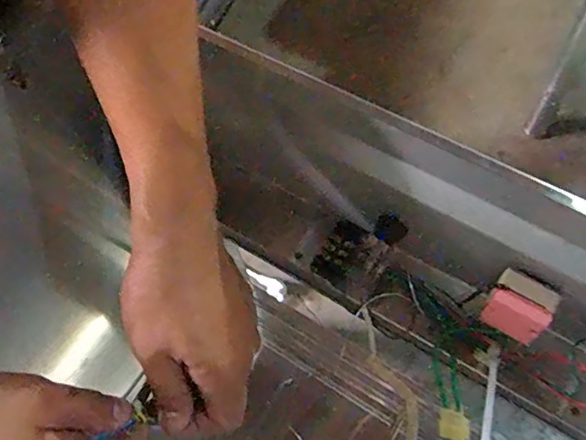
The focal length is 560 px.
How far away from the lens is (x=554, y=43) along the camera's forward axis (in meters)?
1.323

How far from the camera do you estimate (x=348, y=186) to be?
39.6 centimetres

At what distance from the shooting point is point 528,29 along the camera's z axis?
54.87 inches

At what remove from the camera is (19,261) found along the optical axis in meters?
0.827

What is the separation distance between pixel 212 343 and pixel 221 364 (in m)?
0.014

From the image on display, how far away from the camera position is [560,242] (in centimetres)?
31.8

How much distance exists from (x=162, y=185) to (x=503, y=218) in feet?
0.642

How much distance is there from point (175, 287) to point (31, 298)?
1.995 feet

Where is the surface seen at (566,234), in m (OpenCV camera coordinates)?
(0.154, 0.008, 0.315)

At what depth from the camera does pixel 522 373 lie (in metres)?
0.409

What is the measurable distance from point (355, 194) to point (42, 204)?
0.620 meters

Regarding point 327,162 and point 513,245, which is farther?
point 327,162

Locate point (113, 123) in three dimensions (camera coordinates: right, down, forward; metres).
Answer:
(-0.096, -0.051, 0.298)

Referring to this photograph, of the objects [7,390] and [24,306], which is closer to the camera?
[7,390]

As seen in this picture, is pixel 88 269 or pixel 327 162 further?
pixel 88 269

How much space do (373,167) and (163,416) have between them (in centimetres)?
20.4

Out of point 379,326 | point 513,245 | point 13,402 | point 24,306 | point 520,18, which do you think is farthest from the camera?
point 520,18

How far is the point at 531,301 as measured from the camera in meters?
0.339

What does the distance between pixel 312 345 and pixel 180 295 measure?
21.24 inches

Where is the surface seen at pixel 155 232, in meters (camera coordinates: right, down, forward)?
(-0.075, 0.007, 0.303)

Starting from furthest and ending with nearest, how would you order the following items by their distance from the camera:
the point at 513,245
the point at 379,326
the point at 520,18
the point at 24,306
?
the point at 520,18 → the point at 24,306 → the point at 379,326 → the point at 513,245

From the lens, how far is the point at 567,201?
0.289 metres

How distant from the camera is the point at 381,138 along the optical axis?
34.8cm
